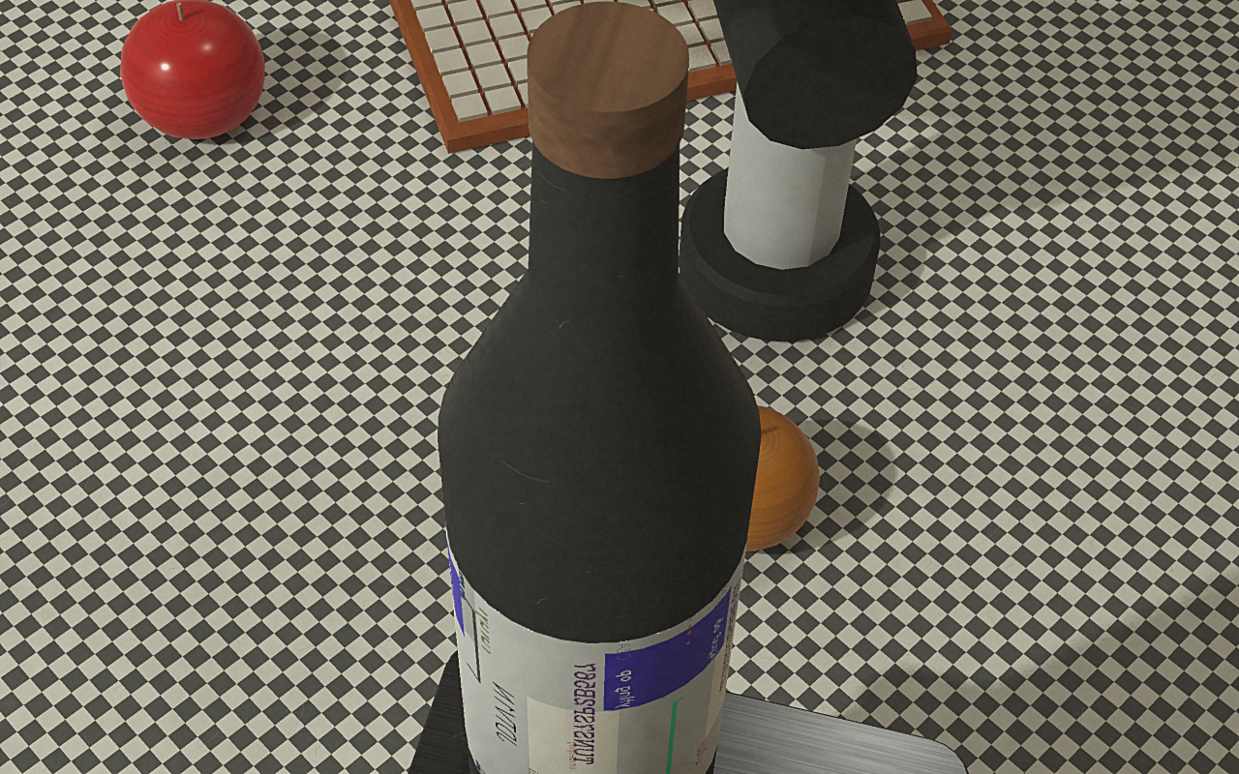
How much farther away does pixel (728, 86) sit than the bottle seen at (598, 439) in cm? 63.2 centimetres
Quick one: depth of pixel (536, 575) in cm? 41.0 centimetres
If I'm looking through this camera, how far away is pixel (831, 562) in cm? 83.5 centimetres
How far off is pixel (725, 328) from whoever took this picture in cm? 91.9 centimetres
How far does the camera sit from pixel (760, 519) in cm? 79.6 centimetres
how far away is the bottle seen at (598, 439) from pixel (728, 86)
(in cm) 66.1 centimetres
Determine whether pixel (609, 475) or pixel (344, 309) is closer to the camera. pixel (609, 475)
